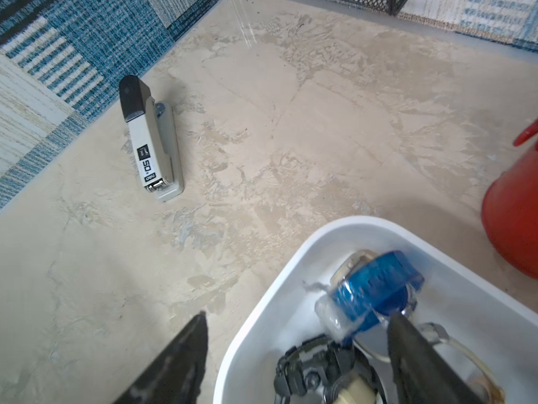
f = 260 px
Query: Within 0.03 m, is the end effector aimed at the blue watch at (376, 288)?
(1) Yes
(2) No
Result: 2
Query: Along the approach direction, how far must the gripper still advance to reach the blue watch at (376, 288)?
(1) 0.022 m
(2) 0.044 m
Result: 2
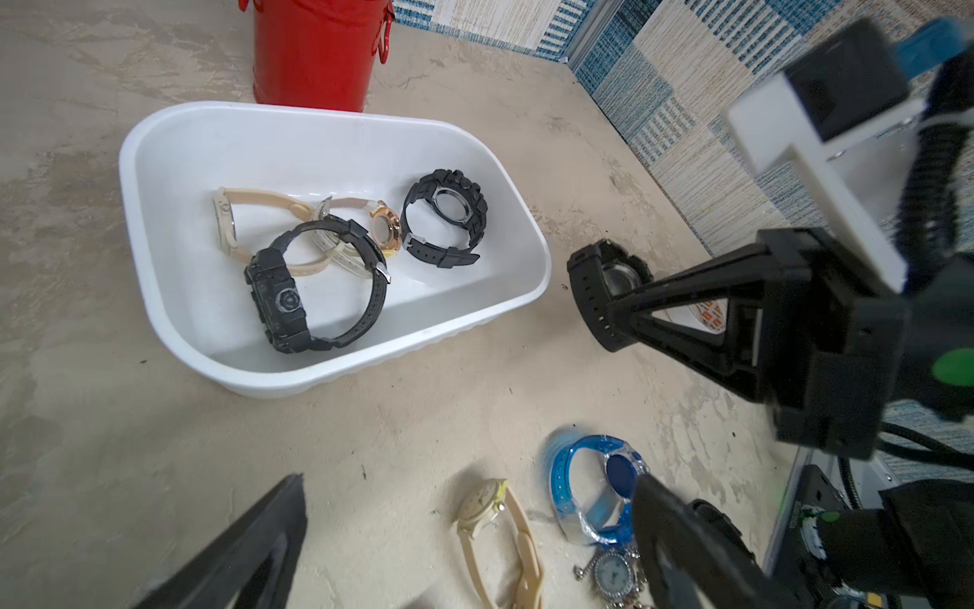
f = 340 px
Query: Within 0.013 m, is the end effector aimed at the round black watch at (447, 211)?
(1) No
(2) Yes
Result: 1
Query: Along the approach direction, how far must the gripper still advance to reach the cream watch at (227, 222)?
(1) 0.140 m
(2) 0.075 m
Result: 1
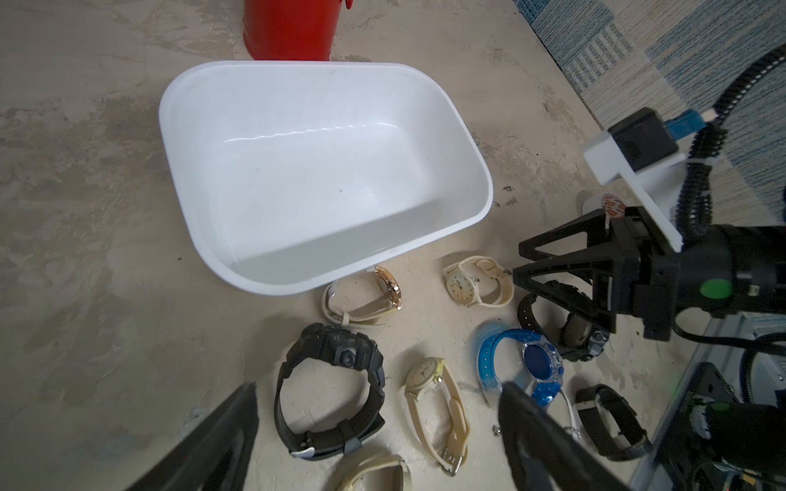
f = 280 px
Query: Within 0.04 m, is the end effector aimed at the chunky black watch at (332, 391)?
(1) No
(2) Yes
Result: 1
Query: Along the approach direction, how far must the gripper still advance to reach the chunky black watch at (332, 391)?
(1) 0.144 m
(2) 0.070 m
Result: 2
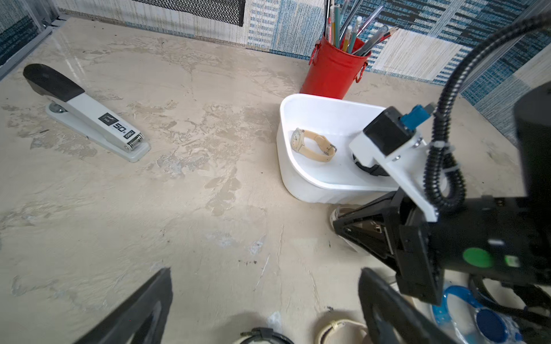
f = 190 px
Query: Within 0.02 m, is the end effector aimed at the storage box at (298, 179)?
(1) Yes
(2) No
Result: 2
Query: Along the approach direction, how far must the gripper still advance to reach the beige-strap watch at (312, 146)?
(1) 1.157 m
(2) 0.251 m
(3) 0.538 m
Result: 2
